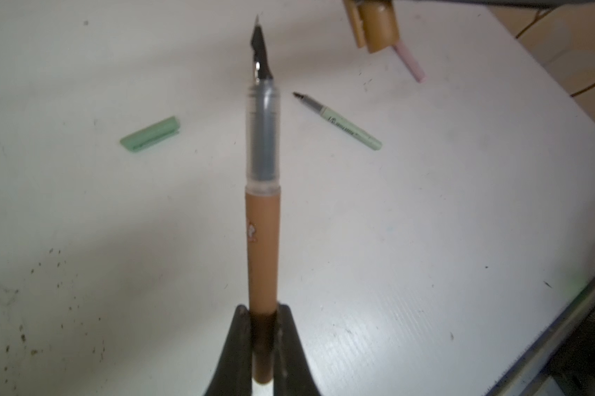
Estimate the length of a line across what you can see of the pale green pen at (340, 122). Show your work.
True span ≈ 12.4 cm
Edge pixels: (294, 92), (380, 148)
Span in the image = √((380 − 294)² + (148 − 92)²) = 103 px
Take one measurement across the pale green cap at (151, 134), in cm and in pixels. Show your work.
True span ≈ 5.8 cm
Edge pixels: (124, 147), (179, 123)
Span in the image = √((179 − 124)² + (147 − 123)²) = 60 px
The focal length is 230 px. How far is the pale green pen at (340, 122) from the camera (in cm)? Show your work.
Distance from the camera = focal length × true span / span in the image = 230 × 12.4 / 103 = 27.7 cm
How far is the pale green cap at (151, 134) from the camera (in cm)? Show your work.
Distance from the camera = focal length × true span / span in the image = 230 × 5.8 / 60 = 22.2 cm
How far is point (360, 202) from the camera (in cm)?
26.1
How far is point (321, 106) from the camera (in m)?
0.288
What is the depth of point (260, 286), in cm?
8.0
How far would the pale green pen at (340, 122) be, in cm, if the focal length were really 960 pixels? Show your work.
Distance from the camera = focal length × true span / span in the image = 960 × 12.4 / 103 = 115.6 cm
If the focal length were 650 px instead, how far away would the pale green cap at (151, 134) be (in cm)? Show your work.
Distance from the camera = focal length × true span / span in the image = 650 × 5.8 / 60 = 62.8 cm
